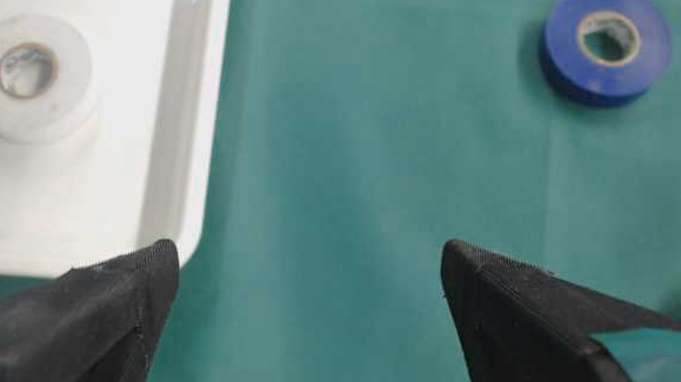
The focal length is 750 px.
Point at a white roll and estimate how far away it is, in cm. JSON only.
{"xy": [28, 85], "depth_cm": 45.1}
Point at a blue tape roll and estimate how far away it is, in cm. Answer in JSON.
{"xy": [591, 79], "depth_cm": 44.3}
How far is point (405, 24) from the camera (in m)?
0.473
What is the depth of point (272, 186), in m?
0.441
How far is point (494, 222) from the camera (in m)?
0.436
